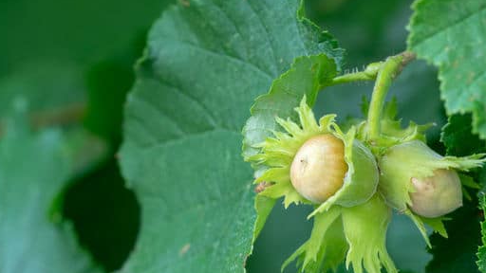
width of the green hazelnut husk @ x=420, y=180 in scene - 15 mm
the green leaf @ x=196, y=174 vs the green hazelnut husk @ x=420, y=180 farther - the green leaf
